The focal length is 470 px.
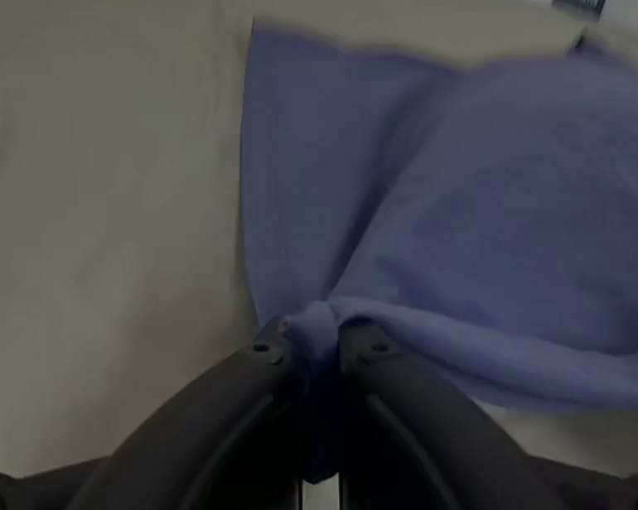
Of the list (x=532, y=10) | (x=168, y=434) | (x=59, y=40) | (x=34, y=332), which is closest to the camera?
(x=168, y=434)

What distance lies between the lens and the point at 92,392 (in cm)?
19.2

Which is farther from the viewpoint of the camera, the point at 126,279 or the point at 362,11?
the point at 362,11

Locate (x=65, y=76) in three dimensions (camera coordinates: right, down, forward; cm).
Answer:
(-20.2, -12.9, 31.7)

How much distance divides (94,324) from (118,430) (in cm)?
5.4

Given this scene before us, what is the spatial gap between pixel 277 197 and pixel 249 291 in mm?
55

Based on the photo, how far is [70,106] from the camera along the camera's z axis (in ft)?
0.982

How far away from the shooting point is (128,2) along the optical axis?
417 millimetres

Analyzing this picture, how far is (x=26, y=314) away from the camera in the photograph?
8.00 inches

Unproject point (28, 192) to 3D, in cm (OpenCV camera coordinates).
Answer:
(-17.2, -2.7, 24.6)

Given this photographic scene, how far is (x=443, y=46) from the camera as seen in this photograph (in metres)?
0.529

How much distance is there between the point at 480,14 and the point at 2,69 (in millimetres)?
702

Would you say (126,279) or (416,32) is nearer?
(126,279)

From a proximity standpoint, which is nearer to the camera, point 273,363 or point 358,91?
point 273,363

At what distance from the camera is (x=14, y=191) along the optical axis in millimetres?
243

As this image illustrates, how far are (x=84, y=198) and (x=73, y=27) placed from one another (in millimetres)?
221

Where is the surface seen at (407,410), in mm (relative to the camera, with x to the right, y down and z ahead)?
(15, 28, 80)

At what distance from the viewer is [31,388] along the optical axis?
0.602 feet

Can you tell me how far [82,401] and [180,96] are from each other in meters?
0.241

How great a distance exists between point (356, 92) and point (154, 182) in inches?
5.87

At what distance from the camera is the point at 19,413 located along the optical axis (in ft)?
0.573

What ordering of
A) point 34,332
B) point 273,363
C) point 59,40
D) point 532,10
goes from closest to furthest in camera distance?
point 273,363 → point 34,332 → point 59,40 → point 532,10

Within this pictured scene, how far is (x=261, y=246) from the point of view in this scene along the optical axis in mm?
245
